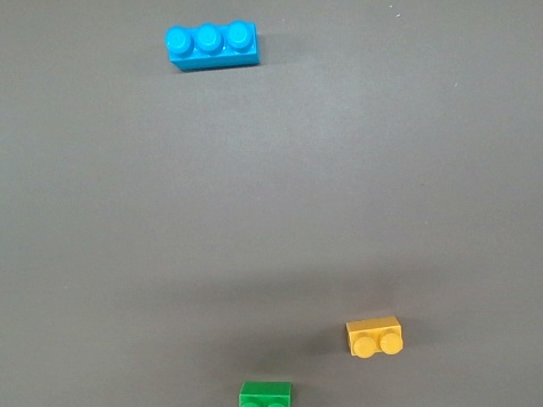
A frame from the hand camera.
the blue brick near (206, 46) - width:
2 inches
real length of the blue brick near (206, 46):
4 inches
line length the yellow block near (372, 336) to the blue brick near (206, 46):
14 inches
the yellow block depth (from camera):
21 inches
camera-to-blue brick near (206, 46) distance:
18 inches
